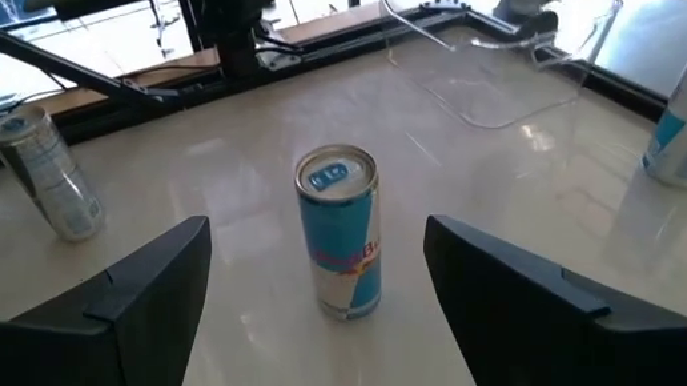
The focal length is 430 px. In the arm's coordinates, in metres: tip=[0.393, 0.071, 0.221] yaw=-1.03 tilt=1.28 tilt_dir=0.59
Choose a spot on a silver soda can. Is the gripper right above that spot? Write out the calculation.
Silver soda can: at (671, 157)
Where the gripper would land: below the image
Error right in the image ~ 0.292 m
Error up in the image ~ 0.215 m
Image right, in the arm's axes = (cos(yaw), sin(yaw)) = (cos(-1.03), sin(-1.03)) = (0.515, -0.857)
Image up, in the arm's axes = (-sin(yaw), cos(yaw)) = (0.857, 0.515)
Move = error right * image right + error up * image up = 0.292 * (0.515, -0.857) + 0.215 * (0.857, 0.515) = (0.335, -0.140) m
Goal = tip + move = (0.393, 0.071) + (0.335, -0.140) = (0.728, -0.069) m
Distance to move = sqrt(0.335**2 + (-0.140)**2) = 0.363 m
Lined up (within 0.02 m)? 0.363 >= 0.02, so no
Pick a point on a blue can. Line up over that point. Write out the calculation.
Blue can: at (337, 169)
Where the gripper would land: below the image
Error right in the image ~ 0.007 m
Error up in the image ~ 0.134 m
Image right, in the arm's axes = (cos(yaw), sin(yaw)) = (cos(-1.03), sin(-1.03)) = (0.515, -0.857)
Image up, in the arm's axes = (-sin(yaw), cos(yaw)) = (0.857, 0.515)
Move = error right * image right + error up * image up = 0.007 * (0.515, -0.857) + 0.134 * (0.857, 0.515) = (0.118, 0.063) m
Goal = tip + move = (0.393, 0.071) + (0.118, 0.063) = (0.511, 0.134) m
Distance to move = sqrt(0.118**2 + 0.063**2) = 0.134 m
Lined up to begin with (within 0.02 m)? 0.134 >= 0.02, so no
